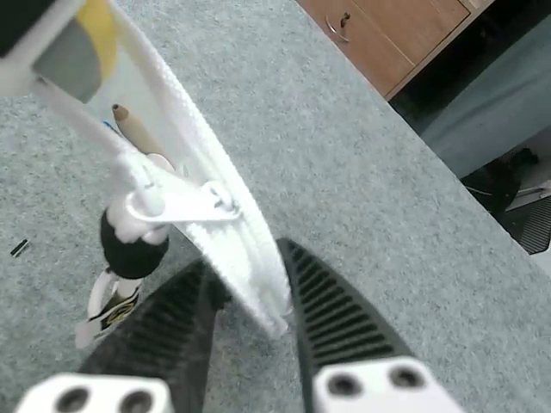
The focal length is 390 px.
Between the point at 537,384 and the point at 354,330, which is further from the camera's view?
the point at 537,384

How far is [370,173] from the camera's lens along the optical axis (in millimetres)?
410

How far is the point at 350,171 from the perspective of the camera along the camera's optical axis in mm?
400

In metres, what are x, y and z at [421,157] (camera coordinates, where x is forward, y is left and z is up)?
(0.453, -0.176, 0.052)

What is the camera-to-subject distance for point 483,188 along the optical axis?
56.66 inches

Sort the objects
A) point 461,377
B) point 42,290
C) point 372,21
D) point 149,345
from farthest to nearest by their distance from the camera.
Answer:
point 372,21
point 461,377
point 42,290
point 149,345

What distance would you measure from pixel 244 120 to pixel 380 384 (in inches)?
12.60

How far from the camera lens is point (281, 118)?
1.282 feet

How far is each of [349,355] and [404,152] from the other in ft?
1.29

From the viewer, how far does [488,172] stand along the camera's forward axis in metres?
1.46

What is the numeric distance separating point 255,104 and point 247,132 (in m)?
0.04

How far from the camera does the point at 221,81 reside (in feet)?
1.24

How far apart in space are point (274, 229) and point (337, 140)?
0.13 m

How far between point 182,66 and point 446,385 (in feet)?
1.22

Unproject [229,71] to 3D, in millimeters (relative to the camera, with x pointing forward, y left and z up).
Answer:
(387, 40, 129)

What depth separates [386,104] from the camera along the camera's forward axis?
0.47 m

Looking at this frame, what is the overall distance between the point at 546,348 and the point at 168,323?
46.2cm

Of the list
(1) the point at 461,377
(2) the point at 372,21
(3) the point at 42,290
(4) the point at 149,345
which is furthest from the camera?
(2) the point at 372,21

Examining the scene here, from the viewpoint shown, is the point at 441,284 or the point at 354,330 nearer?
the point at 354,330

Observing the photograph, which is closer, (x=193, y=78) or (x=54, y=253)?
(x=54, y=253)

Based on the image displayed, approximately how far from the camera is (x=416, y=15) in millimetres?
1027

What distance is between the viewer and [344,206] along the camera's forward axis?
0.38 m

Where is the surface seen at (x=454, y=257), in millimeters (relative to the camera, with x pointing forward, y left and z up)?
(410, -193, -58)
